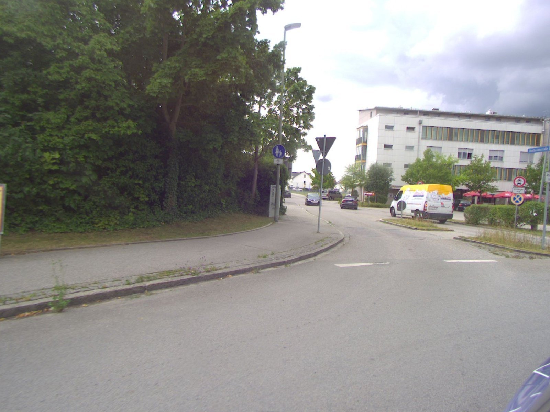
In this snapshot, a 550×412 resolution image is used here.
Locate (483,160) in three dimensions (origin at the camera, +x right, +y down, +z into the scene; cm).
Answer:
(3284, -687, 5412)

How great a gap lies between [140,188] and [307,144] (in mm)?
8758

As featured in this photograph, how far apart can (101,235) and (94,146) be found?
2071mm

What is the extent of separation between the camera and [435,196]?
22110 millimetres

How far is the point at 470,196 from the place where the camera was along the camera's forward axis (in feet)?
163

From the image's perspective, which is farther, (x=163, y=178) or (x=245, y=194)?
(x=245, y=194)

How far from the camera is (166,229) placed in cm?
967

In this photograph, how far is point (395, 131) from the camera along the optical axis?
52.8 meters

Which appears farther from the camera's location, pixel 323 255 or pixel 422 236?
pixel 422 236

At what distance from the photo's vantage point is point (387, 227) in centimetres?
1657

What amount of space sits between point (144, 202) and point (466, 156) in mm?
55881

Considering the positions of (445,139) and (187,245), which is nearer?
(187,245)

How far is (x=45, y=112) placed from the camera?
26.2 feet

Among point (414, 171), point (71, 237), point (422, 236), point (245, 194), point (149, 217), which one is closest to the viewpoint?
point (71, 237)

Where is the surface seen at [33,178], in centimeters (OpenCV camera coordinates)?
(-543, -60, 760)

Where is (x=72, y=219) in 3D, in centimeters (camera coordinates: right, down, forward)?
(-498, 32, 834)

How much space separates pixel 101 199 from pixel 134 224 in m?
1.06

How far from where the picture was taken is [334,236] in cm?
1120

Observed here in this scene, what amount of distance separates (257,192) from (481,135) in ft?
166

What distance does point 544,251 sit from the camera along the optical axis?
986 cm

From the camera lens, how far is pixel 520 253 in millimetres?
9504

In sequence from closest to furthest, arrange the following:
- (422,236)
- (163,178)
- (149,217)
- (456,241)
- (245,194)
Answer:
(149,217), (163,178), (456,241), (422,236), (245,194)

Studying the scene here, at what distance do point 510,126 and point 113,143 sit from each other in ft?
204
